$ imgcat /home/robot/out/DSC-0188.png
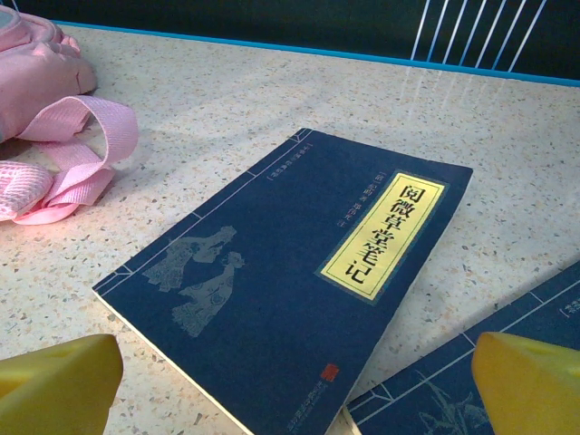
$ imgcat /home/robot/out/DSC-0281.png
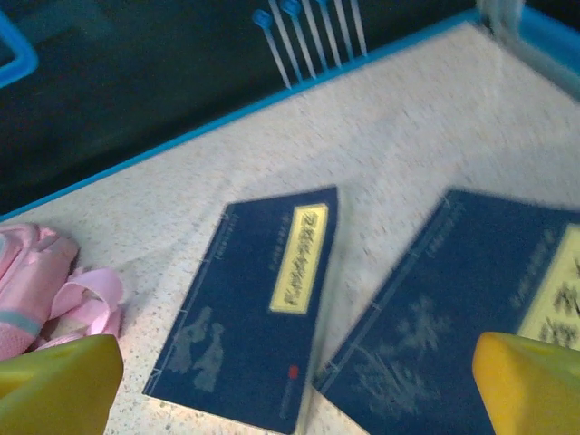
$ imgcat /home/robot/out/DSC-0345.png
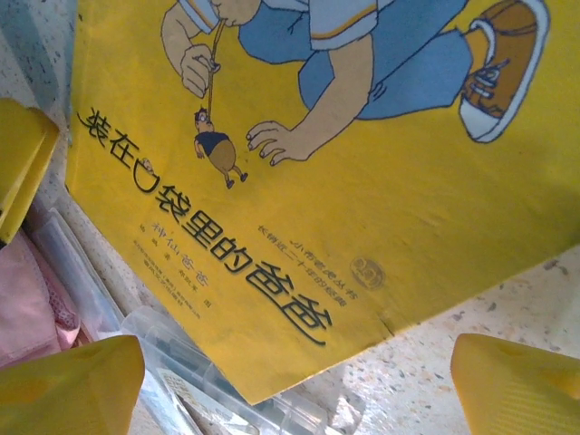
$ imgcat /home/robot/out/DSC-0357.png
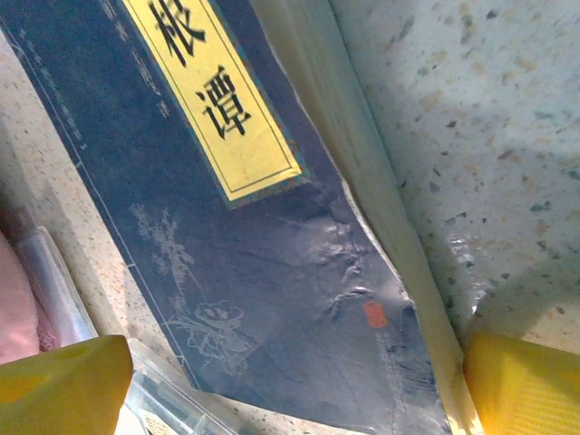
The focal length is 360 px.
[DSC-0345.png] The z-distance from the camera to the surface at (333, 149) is 3.6 inches.
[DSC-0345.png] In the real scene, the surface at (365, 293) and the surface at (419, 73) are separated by 2.4 inches, point to point.
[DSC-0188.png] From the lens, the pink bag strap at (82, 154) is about 9.8 inches away.
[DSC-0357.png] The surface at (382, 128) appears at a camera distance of 3.5 inches.
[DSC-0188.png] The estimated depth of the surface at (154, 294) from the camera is 6.9 inches.
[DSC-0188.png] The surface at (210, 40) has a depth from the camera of 16.3 inches.
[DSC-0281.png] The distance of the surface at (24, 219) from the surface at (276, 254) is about 16.9 inches.
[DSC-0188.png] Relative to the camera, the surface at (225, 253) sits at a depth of 7.6 inches.
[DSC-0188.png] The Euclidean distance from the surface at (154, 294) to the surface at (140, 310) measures 0.4 inches.
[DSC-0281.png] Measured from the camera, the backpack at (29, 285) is 12.5 inches away.
